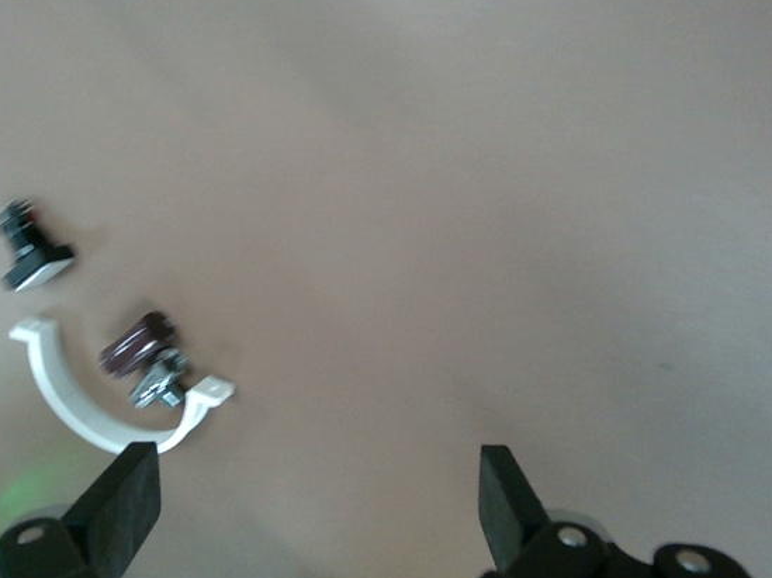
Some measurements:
How far forward along the gripper's axis does the white curved clip sit relative to the gripper's fingertips?
That'd be 30.4 centimeters.
Give the lateral move that would center the gripper on the white curved clip.
22.6 centimeters to the left to line up with the white curved clip.
